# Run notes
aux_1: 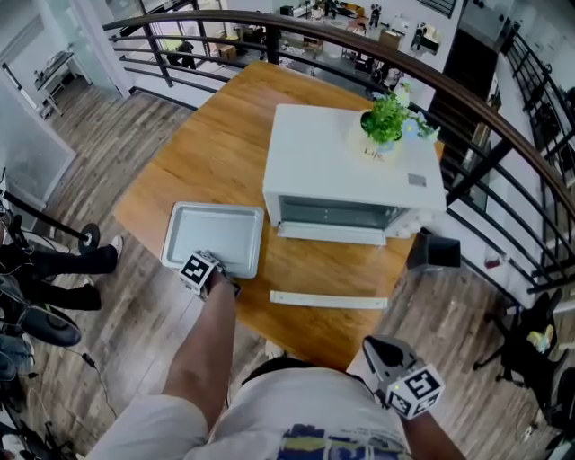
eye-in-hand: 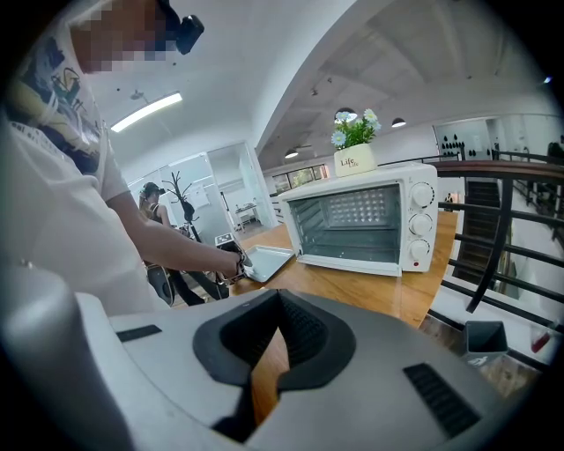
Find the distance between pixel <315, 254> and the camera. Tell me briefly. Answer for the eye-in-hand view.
About 0.48 m.
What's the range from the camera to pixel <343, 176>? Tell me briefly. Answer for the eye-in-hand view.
0.36 m from the camera.
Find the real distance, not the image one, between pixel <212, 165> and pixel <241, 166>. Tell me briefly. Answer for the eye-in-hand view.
Approximately 0.77 m.
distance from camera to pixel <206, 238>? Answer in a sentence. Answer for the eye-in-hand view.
The depth is 2.74 m.
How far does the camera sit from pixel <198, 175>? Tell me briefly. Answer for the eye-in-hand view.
Somewhere near 2.54 m.
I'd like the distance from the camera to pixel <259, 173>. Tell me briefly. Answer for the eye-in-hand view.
2.97 m or so.
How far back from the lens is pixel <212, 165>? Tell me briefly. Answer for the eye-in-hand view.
Approximately 2.99 m.
